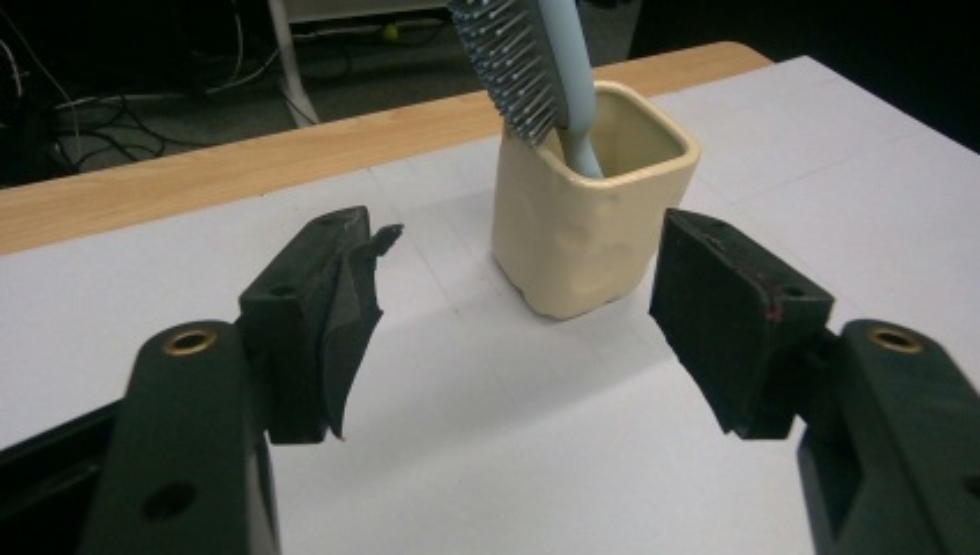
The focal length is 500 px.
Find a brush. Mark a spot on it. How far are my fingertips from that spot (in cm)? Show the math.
Where the fingertips would meet: pixel (512, 256), depth ≈ 10.8 cm
Brush: pixel (521, 40), depth ≈ 19.7 cm
Ahead = object depth - fingertip depth = 19.7 - 10.8 = 8.9 cm
Right of the fingertips ≈ 0.7 cm
Down from the fingertips ≈ -8.9 cm
Straight-line distance = √(ahead² + right² + down²) = √(8.9² + 0.7² + (-8.9)²) = 12.6 cm
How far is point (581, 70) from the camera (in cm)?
20.3
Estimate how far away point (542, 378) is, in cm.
28.0
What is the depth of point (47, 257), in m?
0.304
